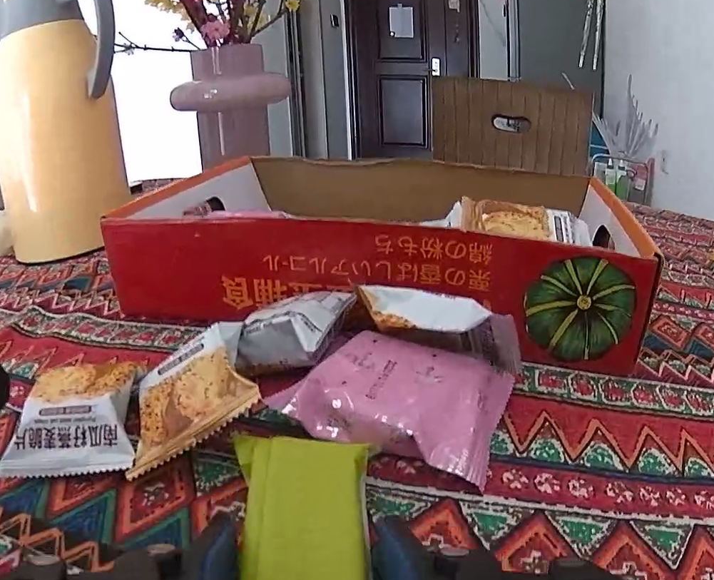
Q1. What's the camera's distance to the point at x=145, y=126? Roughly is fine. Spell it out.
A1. Two hundred eighty-seven centimetres.

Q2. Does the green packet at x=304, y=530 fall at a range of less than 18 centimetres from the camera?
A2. Yes.

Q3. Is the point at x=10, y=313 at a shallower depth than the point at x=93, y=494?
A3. No.

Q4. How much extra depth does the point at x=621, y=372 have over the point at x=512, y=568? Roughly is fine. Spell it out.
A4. Eleven centimetres.

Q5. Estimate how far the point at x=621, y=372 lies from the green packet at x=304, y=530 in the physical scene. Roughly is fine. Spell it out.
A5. Twenty-one centimetres.

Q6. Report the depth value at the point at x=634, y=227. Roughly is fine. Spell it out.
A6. Twenty-eight centimetres.

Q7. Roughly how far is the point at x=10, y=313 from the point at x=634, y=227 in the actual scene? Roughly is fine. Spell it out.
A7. Forty-four centimetres.

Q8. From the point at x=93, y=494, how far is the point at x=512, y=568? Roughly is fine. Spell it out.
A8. Sixteen centimetres.

